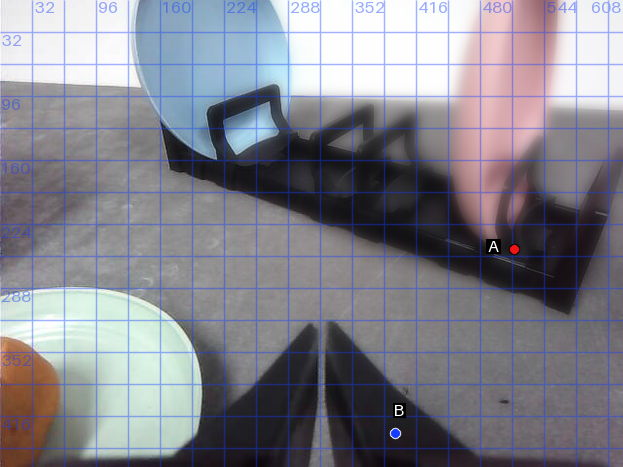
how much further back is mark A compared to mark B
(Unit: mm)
247mm
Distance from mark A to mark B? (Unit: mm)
279mm
